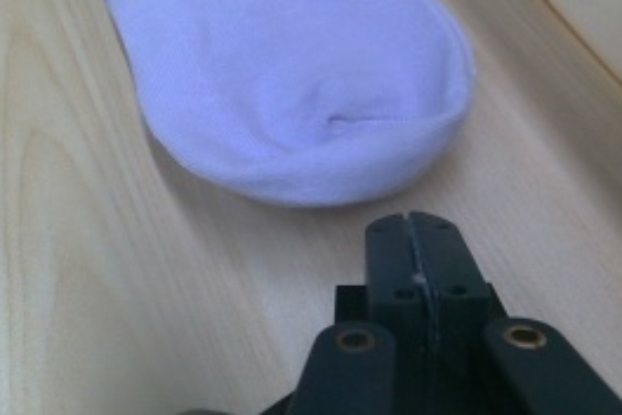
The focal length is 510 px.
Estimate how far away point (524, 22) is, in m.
0.152
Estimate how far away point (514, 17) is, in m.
0.153
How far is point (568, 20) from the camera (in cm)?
14.6
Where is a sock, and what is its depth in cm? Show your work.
Position in the image: (288, 74)
Opposite edges: (135, 75), (472, 75)
Span in pixels = 472 - 135 = 337 px
Actual span ≈ 8.4 cm
Depth = focal length · actual span / span in pixels = 510 · 8.4 / 337 = 12.7 cm
